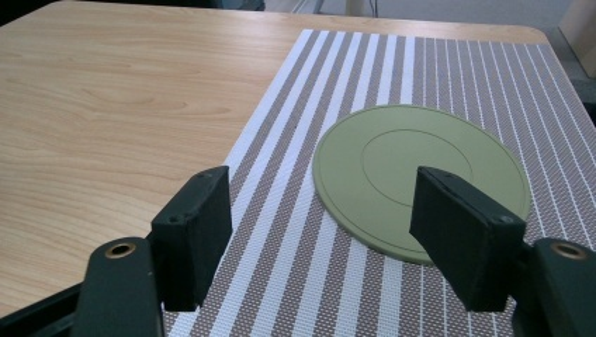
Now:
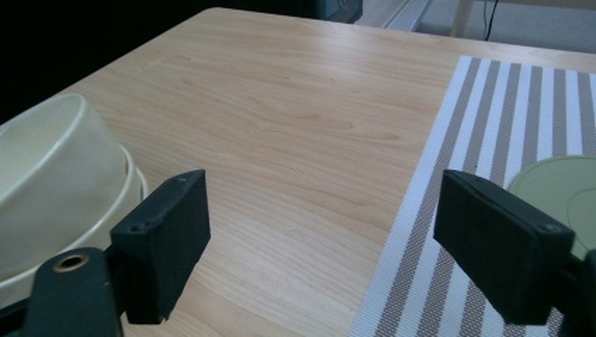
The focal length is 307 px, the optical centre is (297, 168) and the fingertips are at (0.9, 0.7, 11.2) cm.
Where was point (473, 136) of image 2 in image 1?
[298, 100]
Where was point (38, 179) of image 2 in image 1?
out of view
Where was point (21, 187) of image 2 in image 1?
out of view
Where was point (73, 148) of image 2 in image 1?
out of view
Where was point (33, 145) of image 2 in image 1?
out of view
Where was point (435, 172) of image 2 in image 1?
[256, 137]
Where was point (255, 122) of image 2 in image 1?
[82, 114]
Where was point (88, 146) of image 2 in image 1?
out of view
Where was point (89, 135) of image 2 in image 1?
out of view
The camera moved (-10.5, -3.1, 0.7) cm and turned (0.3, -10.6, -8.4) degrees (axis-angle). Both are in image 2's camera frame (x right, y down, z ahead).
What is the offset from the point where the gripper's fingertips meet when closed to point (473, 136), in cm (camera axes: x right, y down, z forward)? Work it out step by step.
Match in image 1: (298, 100)
Lens distortion: small
With the camera's turn undone = (298, 100) rotated by (-0.3, 10.6, 8.4) degrees = (365, 105)
Disparity in x = 365 - 473 = -108 px
Pixels from centre = 365 - 297 = 68 px
Depth = (focal length * move right - pixels from centre * move ahead) / disparity = (307 * (-10.5) - 68 * 0.7) / (-108) = (-3223.5 - 47.6) / (-108) = -3271.1 / (-108) = 30.3 cm
Right of the camera = (x - centre x) * depth / focal length = (473 - 297) * 30.3 / 307 = 17.4 cm
Down from the camera = (y - centre y) * depth / focal length = (136 - 168) * 30.3 / 307 = -3.2 cm
From the fingertips = (right, down, depth) - fingertips = (17.4, -3.2, 30.3) - (0.9, 0.7, 11.2) = (16.5, -3.9, 19.1) cm
Between the fingers? no
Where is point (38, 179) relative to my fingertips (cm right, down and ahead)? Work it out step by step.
Match in image 1: out of view, so can't triangulate
Depth ≈ 13.8 cm
Right of the camera ≈ -11.8 cm
Down from the camera ≈ 0.5 cm
From the fingertips = (right, down, depth) - fingertips = (-11.8, 0.5, 13.8) - (0.9, 0.7, 11.2) = (-12.7, -0.2, 2.6) cm
Between the fingers? no
